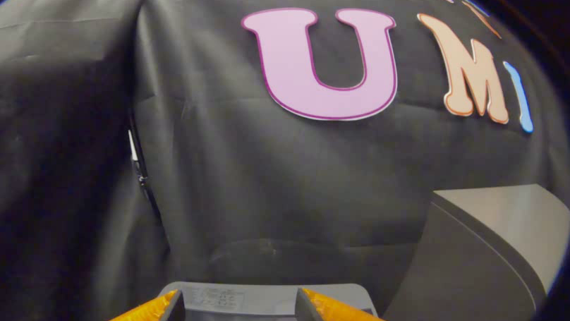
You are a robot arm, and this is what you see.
Can you tell how far the black cloth wall at pixel [223, 171] is from the camera? (Unit: inches)
The picture puts the black cloth wall at pixel [223, 171] at a depth of 11.9in.
Please tell me the depth of pixel [58, 195] as seen from the camera. (Unit: inches)
Pixel [58, 195] sits 7.8in from the camera.
What's the depth of pixel [94, 295] in this frame? (Unit: inches)
The camera is separated from pixel [94, 295] by 7.9in.
So how far away from us is pixel [249, 124] in this picture? (Unit: inches)
The distance between the lens and pixel [249, 124] is 11.6in.
Distance of pixel [372, 156] from the lens? (Unit: inches)
Relative to the camera, pixel [372, 156] sits at a depth of 11.8in.
